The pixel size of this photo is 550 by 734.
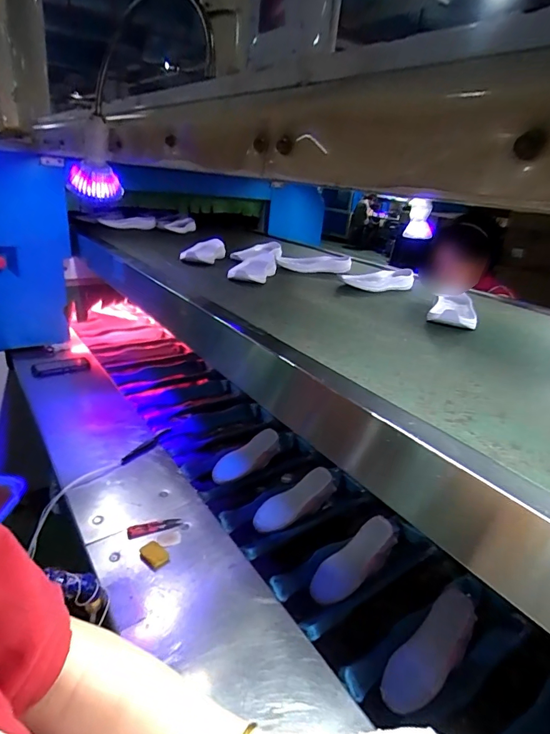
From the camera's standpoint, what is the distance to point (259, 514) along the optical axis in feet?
3.188

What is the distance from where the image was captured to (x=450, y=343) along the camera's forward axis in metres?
0.760

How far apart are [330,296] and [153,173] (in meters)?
0.953

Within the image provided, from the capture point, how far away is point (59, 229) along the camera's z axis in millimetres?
1526

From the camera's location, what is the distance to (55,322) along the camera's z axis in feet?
5.621

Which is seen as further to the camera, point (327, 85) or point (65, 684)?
point (327, 85)

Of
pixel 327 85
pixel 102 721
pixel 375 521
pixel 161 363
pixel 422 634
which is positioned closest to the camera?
pixel 102 721

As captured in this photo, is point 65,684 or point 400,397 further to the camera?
point 400,397

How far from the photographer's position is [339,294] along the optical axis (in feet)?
3.427

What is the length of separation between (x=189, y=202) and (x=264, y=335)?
1336mm

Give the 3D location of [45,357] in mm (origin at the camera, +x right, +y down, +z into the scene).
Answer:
(-864, -36, 1614)

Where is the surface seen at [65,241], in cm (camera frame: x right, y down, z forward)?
(-76.0, -45.7, 155.6)

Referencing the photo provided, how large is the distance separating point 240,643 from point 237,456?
0.481 meters

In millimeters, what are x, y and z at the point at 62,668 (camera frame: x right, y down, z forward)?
(-144, 205, 291)

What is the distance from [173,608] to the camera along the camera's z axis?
0.715 metres

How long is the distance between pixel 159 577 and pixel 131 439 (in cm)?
44.4

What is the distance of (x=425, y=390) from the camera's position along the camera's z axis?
55.0 cm

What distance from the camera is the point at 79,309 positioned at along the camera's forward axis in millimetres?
1714

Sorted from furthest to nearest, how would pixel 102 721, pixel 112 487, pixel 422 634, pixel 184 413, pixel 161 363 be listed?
pixel 161 363 > pixel 184 413 > pixel 112 487 > pixel 422 634 > pixel 102 721

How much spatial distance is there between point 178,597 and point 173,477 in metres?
0.309

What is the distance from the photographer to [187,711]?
29.7cm

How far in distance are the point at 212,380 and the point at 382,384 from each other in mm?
1149

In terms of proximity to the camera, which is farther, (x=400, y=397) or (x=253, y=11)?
(x=253, y=11)
